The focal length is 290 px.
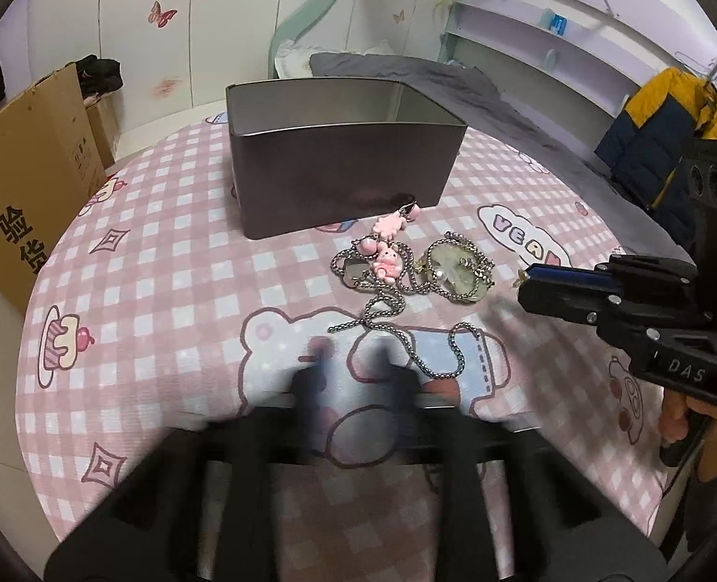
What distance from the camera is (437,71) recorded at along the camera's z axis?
3.525ft

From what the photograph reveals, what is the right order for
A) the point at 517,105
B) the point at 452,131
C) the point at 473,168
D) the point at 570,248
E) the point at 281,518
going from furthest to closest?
the point at 517,105 → the point at 473,168 → the point at 570,248 → the point at 452,131 → the point at 281,518

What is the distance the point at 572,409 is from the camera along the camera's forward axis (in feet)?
0.405

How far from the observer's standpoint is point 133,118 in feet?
2.592

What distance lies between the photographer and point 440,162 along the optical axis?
0.169 m

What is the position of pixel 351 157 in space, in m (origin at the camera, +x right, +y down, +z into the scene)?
(-0.003, -0.069, 0.141)

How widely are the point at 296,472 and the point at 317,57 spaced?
132.1 cm

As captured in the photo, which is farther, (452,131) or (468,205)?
(468,205)

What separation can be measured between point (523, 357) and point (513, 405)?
29 millimetres

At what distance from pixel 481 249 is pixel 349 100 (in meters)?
0.152

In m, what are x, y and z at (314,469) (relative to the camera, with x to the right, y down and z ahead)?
(-0.017, 0.071, 0.099)

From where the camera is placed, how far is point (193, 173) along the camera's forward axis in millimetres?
188

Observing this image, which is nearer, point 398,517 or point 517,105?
point 398,517

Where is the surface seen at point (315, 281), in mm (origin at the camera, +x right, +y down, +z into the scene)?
(-22, -5, 150)

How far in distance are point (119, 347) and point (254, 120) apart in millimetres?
175

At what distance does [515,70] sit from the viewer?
1107mm

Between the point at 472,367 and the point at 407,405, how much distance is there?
3.9 cm

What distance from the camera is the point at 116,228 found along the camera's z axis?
5.78 inches

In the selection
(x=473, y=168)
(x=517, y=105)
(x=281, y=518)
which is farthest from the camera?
(x=517, y=105)

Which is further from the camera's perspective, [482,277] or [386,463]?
[482,277]

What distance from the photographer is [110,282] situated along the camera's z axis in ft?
0.412

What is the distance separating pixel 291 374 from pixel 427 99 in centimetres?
20.2

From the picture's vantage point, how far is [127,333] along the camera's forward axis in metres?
0.113
